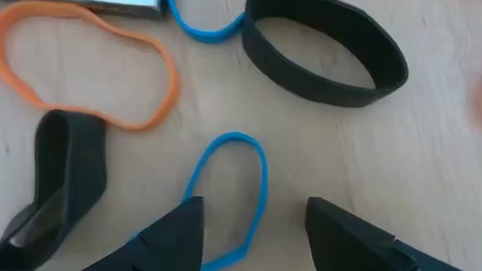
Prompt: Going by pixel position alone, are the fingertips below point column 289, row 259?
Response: No

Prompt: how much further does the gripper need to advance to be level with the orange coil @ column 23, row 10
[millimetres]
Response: 30 mm

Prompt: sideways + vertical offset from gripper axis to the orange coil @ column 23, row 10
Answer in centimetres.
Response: Left: 8.5 cm and up: 6.6 cm

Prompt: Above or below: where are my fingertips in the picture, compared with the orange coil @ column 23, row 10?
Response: Below

